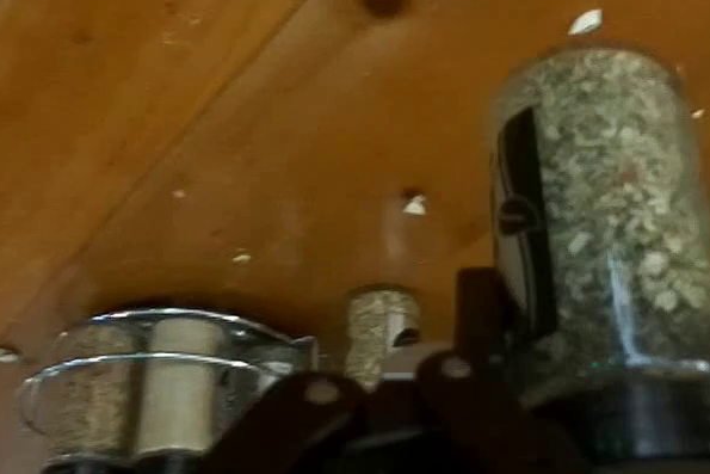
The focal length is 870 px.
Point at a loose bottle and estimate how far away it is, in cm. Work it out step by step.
Location: (374, 325)
Opposite edges: (346, 336), (416, 339)
Size in the image = √((416 − 346)² + (339 − 336)²) = 70 px
Actual size ≈ 3.9 cm
Distance = focal length × actual size ÷ size in the image = 870 × 3.9 ÷ 70 = 48.5 cm
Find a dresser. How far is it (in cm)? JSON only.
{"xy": [271, 140], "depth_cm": 38.0}
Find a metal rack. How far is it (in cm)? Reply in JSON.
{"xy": [164, 356], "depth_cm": 44.7}
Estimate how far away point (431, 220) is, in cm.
43.9
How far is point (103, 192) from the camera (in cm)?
40.5
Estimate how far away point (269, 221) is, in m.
0.43
